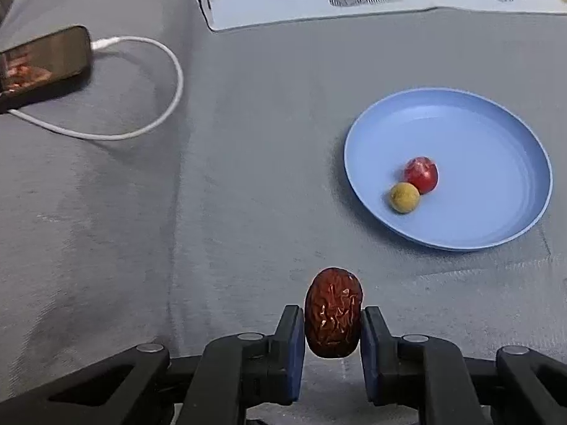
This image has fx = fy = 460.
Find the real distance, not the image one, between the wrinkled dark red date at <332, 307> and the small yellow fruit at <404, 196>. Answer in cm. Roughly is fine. about 26 centimetres
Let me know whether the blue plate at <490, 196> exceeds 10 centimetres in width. yes
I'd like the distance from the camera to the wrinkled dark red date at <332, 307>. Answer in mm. about 145 millimetres
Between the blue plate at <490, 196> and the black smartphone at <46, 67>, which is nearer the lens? the black smartphone
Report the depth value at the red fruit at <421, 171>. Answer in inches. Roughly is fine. about 16 inches
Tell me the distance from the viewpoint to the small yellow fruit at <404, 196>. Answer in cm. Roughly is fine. about 39 centimetres
